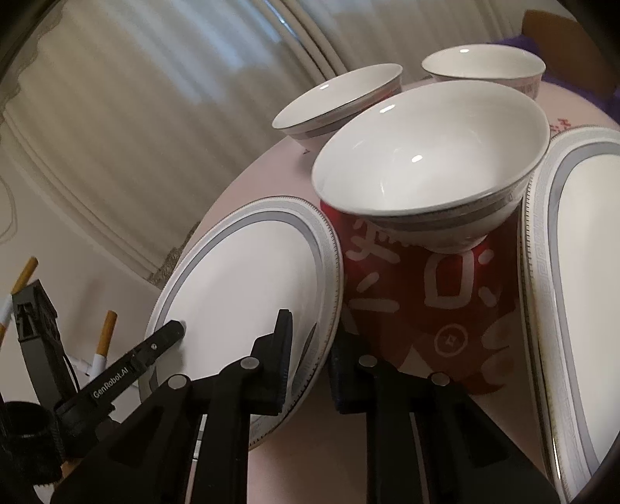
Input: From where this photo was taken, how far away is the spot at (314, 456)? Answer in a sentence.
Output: It's 0.084m away.
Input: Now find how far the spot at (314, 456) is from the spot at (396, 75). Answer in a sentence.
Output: My estimate is 0.250m.
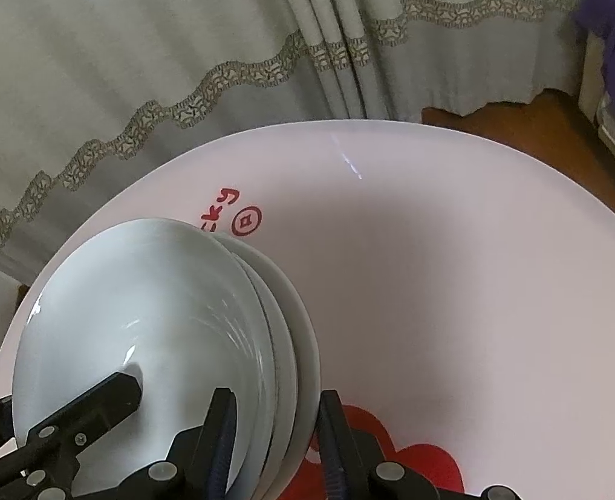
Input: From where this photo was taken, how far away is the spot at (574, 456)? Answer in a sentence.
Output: It's 0.117m away.
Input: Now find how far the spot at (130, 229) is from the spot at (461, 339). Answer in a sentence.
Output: My estimate is 0.155m.
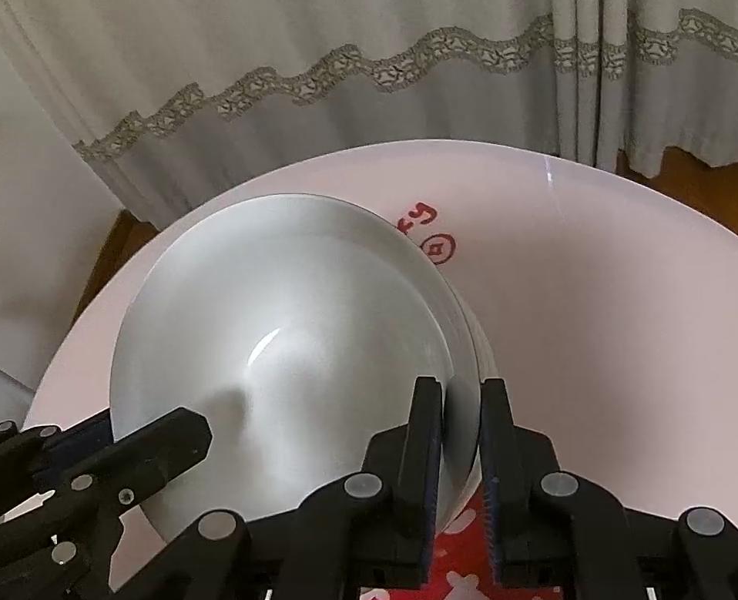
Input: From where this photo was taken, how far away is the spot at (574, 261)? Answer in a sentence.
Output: It's 0.230m away.
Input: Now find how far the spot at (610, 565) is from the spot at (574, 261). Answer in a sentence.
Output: My estimate is 0.201m.
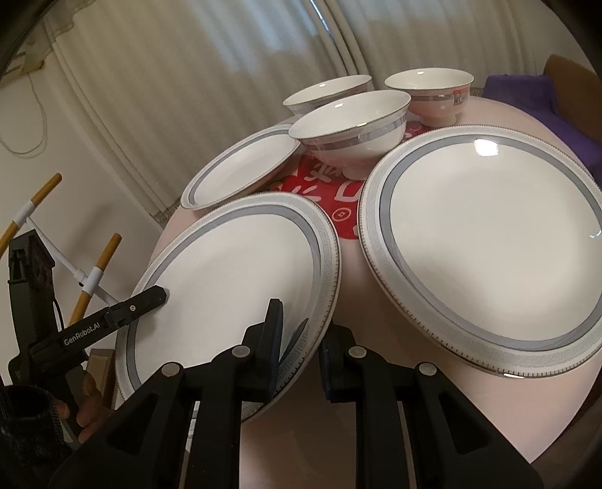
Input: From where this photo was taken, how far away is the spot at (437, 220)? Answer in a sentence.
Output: It's 0.121m away.
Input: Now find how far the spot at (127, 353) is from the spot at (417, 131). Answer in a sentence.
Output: My estimate is 0.365m.
